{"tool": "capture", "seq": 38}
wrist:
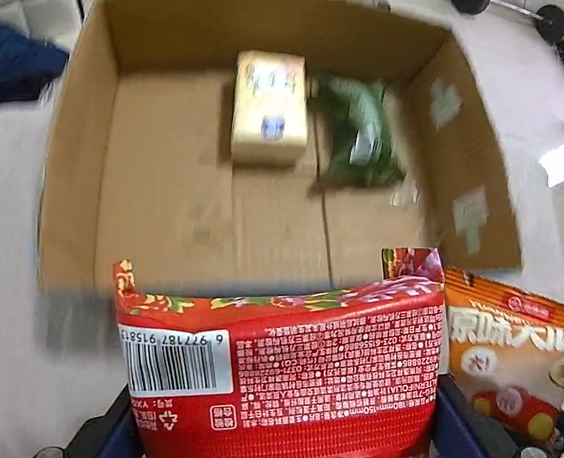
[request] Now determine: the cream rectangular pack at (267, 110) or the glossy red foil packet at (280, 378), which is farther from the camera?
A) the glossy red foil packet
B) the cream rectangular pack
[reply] B
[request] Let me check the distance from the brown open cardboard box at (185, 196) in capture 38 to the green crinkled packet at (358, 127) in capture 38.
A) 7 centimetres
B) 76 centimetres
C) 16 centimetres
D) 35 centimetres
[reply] C
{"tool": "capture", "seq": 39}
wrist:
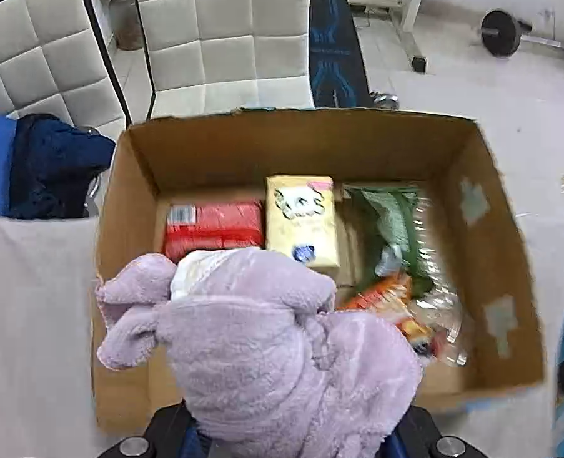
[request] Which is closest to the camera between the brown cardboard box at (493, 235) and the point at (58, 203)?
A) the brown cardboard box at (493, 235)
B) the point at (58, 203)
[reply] A
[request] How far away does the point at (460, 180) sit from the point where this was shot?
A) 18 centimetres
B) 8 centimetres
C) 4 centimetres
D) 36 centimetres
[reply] D
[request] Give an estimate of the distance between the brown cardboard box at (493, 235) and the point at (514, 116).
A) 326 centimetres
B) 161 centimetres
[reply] B
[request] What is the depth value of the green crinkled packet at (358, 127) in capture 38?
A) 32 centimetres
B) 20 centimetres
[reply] A
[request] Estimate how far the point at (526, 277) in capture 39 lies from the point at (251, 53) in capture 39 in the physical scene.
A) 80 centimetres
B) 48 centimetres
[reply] A
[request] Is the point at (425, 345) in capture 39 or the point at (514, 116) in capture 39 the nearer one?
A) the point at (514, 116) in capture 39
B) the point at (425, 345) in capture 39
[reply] B
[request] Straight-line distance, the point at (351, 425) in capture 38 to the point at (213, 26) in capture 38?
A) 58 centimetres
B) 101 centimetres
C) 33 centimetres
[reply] C
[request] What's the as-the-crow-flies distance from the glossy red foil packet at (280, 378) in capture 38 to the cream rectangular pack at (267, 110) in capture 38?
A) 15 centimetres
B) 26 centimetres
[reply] B
